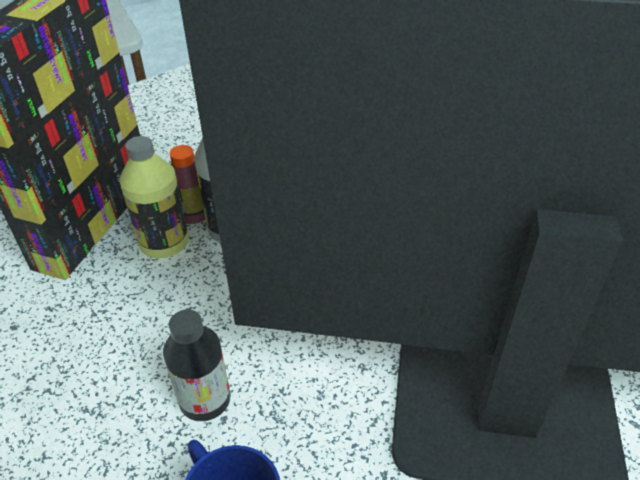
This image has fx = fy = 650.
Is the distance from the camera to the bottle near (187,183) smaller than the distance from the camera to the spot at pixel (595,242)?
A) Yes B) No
B
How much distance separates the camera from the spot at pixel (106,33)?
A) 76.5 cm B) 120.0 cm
A
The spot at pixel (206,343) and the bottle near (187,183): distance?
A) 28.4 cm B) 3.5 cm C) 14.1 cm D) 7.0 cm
A
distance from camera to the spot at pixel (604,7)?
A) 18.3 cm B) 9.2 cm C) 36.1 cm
C
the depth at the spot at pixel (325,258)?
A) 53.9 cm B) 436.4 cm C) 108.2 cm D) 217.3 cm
A
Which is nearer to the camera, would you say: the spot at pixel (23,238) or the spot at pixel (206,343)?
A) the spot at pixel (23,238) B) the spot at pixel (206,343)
B
